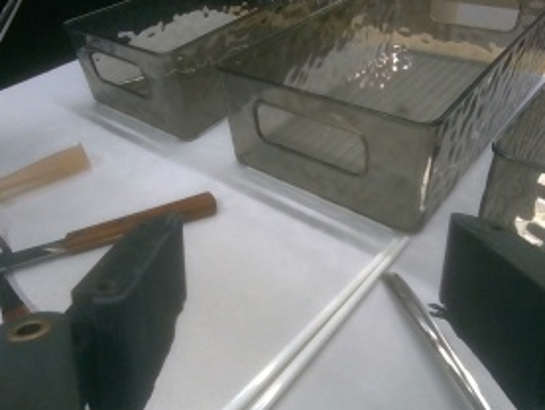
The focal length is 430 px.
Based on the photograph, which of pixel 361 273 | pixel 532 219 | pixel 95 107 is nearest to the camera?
pixel 532 219

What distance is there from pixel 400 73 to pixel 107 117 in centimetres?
28.5

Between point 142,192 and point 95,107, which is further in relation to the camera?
point 95,107

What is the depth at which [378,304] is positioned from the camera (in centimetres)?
22.1

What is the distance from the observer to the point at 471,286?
92 millimetres

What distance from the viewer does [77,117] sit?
417 mm

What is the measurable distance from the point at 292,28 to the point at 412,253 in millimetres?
197

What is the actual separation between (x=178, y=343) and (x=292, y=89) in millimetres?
152

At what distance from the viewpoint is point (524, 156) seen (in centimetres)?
23.7

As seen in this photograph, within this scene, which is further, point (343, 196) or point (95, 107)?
point (95, 107)

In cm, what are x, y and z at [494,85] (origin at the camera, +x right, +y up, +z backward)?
(13.6, 7.3, -26.0)

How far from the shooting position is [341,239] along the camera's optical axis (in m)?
0.260

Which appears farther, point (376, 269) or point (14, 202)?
point (14, 202)

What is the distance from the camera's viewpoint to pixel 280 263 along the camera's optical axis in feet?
0.820

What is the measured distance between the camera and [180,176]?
0.327 metres

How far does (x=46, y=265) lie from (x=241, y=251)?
123 mm

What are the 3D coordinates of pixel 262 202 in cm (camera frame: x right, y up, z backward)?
(-0.7, 0.2, -29.4)

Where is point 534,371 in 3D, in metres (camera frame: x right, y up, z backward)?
(0.046, -0.029, -0.073)

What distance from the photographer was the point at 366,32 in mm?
415

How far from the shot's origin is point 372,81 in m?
0.407

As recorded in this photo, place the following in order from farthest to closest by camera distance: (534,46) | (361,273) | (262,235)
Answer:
(534,46) > (262,235) > (361,273)

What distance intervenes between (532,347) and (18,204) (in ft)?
1.120

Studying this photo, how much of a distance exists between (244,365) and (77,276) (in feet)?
0.399
